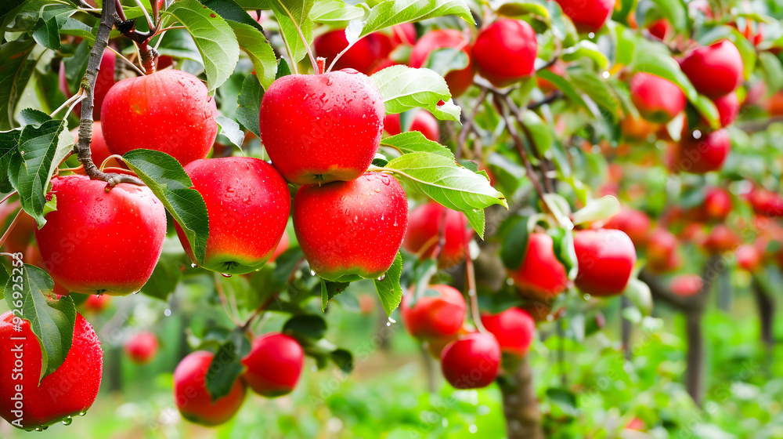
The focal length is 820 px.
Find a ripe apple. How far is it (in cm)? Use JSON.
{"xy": [101, 236], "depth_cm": 48.8}
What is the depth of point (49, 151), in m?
0.454
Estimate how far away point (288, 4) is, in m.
0.514
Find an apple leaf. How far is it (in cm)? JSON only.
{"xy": [447, 182], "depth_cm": 50.8}
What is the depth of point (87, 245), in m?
0.486
